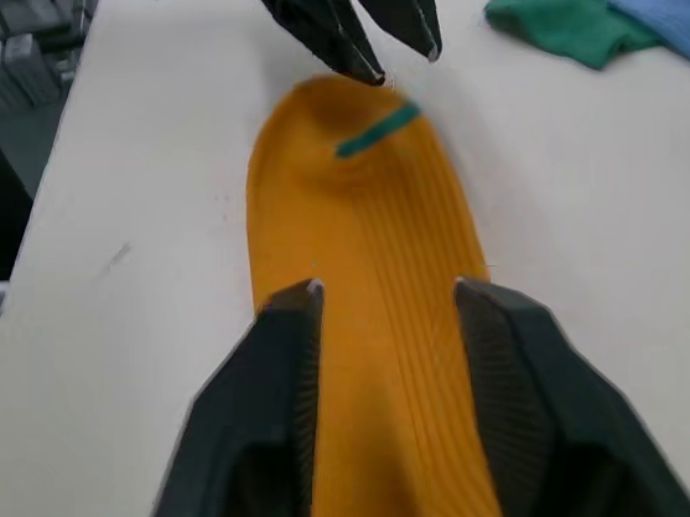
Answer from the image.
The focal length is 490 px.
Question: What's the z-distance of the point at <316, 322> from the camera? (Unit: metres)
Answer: About 0.087m.

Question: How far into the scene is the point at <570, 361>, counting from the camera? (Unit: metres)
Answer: The point at <570, 361> sits about 0.067m away.

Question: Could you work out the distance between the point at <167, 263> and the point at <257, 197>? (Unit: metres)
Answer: approx 0.042m

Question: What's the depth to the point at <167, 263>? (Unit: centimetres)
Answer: Somewhere near 18.6cm.

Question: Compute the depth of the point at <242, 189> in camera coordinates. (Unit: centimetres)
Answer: Around 20.4cm.

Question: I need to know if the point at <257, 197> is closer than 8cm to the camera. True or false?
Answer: False.

